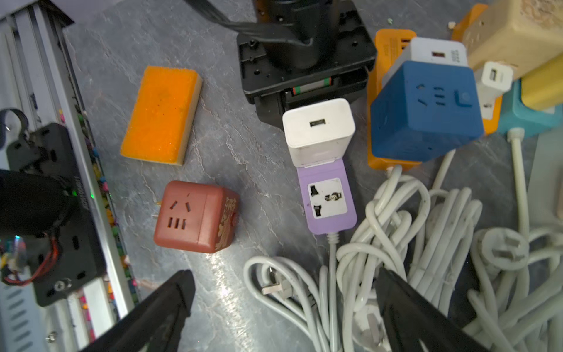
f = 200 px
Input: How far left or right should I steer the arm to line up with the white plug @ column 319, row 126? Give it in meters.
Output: 0.03 m to the right, approximately.
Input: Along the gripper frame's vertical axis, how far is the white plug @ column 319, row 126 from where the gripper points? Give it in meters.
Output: You'd move 0.05 m up.
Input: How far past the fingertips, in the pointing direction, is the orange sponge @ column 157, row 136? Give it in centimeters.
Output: 16 cm more.
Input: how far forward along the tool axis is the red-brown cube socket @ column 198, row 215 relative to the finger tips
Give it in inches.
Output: 3 in from the fingertips.
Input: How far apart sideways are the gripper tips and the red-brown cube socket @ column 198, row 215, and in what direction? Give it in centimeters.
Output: Approximately 8 cm to the left.
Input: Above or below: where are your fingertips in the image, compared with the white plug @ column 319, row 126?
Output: The fingertips appear below the white plug @ column 319, row 126 in the image.
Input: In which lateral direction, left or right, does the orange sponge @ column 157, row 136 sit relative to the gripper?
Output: From what I can see, left.
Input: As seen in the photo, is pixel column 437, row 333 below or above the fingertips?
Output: In the photo, pixel column 437, row 333 is below the fingertips.
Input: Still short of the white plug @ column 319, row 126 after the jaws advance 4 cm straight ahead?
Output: yes
